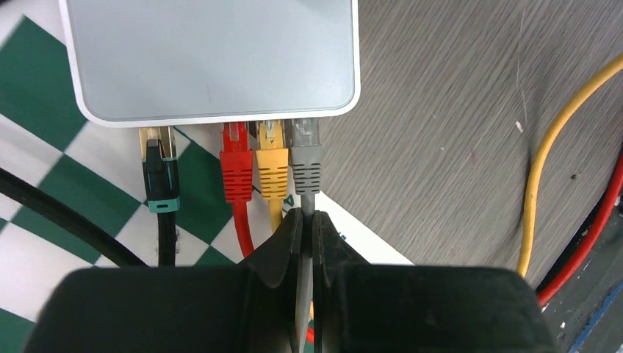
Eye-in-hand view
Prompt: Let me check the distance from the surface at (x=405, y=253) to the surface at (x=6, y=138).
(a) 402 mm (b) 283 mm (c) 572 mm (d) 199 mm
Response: d

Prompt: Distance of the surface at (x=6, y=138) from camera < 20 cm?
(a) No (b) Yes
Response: b

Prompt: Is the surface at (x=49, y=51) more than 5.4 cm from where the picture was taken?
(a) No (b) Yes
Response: b

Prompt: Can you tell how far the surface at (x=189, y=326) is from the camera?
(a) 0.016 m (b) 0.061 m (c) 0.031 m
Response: c

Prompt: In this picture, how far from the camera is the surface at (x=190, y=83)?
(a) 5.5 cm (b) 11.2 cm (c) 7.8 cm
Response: b

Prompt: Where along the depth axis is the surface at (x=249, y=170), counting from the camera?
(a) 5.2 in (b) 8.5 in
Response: a

